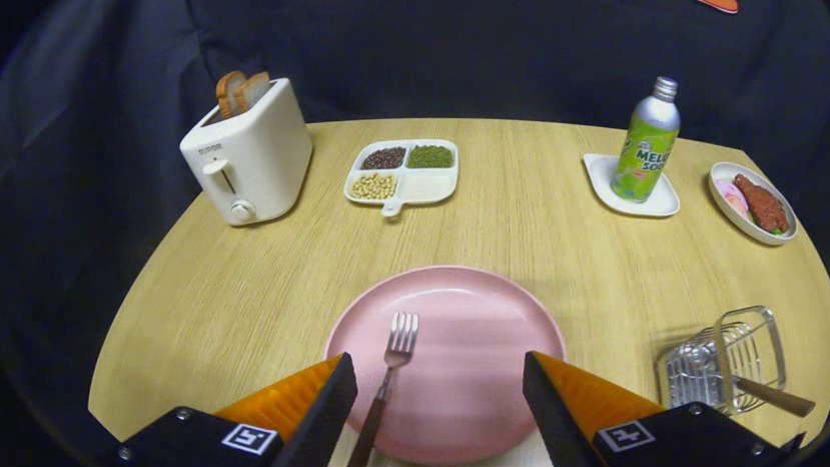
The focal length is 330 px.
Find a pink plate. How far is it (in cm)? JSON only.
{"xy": [472, 358], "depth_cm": 26.5}
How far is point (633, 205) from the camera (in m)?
0.390
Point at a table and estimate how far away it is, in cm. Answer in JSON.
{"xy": [554, 248], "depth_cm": 35.7}
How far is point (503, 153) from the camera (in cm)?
50.1
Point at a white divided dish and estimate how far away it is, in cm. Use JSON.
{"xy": [403, 172], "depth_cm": 44.7}
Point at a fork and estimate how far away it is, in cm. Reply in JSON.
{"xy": [382, 393], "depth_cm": 23.7}
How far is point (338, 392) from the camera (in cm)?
11.5
